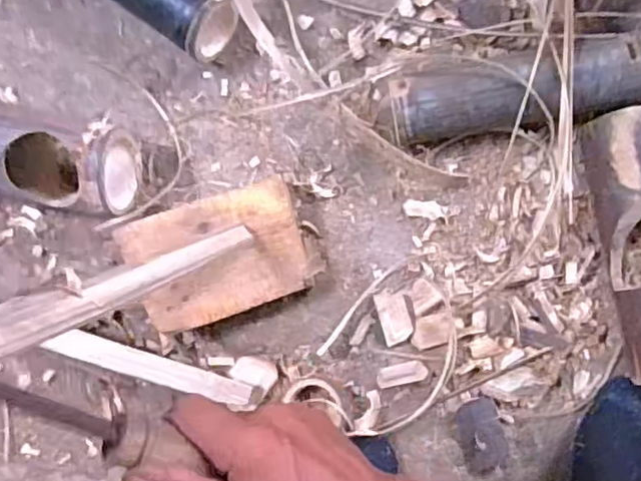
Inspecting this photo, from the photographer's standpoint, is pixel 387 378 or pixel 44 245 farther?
pixel 44 245

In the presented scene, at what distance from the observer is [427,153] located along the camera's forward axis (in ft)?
2.129

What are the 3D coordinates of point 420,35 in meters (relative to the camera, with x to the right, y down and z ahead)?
(0.111, -0.210, 0.667)

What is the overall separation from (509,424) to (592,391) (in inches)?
3.75

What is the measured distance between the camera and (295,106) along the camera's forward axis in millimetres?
681

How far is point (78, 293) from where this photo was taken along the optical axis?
395 millimetres

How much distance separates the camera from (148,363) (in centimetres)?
67.2

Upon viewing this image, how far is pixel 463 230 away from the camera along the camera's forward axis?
642 mm

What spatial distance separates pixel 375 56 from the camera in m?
0.676

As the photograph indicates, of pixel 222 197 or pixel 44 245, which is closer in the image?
pixel 222 197

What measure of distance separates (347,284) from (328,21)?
0.275 meters

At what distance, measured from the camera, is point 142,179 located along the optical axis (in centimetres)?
68.0

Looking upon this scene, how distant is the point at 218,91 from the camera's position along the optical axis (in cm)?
69.9

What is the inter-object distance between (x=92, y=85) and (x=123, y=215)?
0.151 meters

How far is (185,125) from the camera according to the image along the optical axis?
701mm

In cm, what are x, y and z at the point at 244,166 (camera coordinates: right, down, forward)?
(-7.3, -7.2, 68.6)

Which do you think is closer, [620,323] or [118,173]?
[620,323]

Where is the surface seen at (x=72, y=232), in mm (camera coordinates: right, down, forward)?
(-253, -1, 707)

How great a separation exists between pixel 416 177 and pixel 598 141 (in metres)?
0.191

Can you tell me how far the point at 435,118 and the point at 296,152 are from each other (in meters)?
0.152

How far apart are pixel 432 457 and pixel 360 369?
12.4 cm
